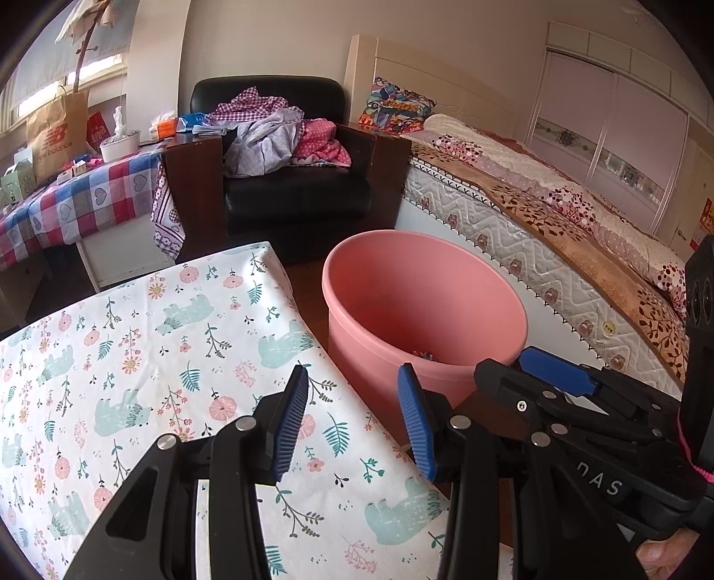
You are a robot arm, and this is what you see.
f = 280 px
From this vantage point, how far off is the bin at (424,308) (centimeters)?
Depth: 40.8 centimeters.

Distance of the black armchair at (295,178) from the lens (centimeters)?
I'd say 90.7 centimeters.

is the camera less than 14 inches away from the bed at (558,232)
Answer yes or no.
no

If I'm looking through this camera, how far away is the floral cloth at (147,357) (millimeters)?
It's about 198 millimeters away.

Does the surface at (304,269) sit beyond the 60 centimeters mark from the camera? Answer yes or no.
yes

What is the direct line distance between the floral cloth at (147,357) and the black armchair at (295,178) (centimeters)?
Approximately 86.8 centimeters.

